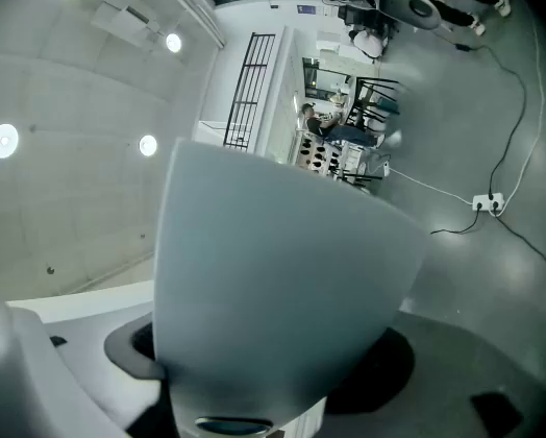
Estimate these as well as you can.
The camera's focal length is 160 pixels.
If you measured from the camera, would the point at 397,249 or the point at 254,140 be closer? the point at 397,249
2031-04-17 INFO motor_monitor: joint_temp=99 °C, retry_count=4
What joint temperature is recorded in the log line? 99 °C
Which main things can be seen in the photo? A large grey panel, ceiling lights, a black railing, a seated person, cables and a power strip
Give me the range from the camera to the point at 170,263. around 4.4 centimeters
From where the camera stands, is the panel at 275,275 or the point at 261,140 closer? the panel at 275,275
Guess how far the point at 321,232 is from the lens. around 5.0 centimeters
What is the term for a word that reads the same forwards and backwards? A palindrome
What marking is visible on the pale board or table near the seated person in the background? It has several dark, rounded spots on it.
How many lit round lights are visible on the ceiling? Three lit round lights are visible on the ceiling.
